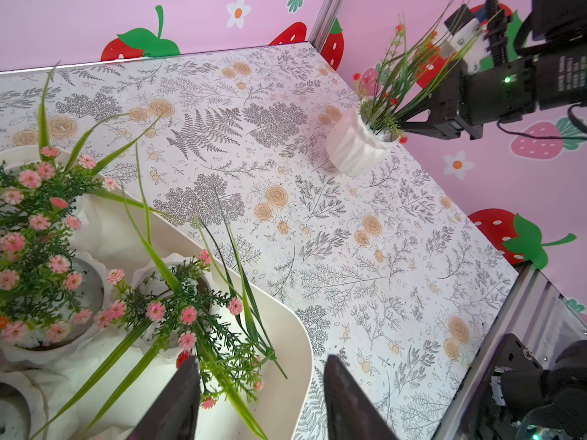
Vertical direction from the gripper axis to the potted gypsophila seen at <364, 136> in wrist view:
up
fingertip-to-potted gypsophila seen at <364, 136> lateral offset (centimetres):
right by 14.9
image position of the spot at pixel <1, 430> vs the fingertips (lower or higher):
lower
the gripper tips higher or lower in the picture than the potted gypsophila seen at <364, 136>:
lower
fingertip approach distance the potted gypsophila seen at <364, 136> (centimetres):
33.3
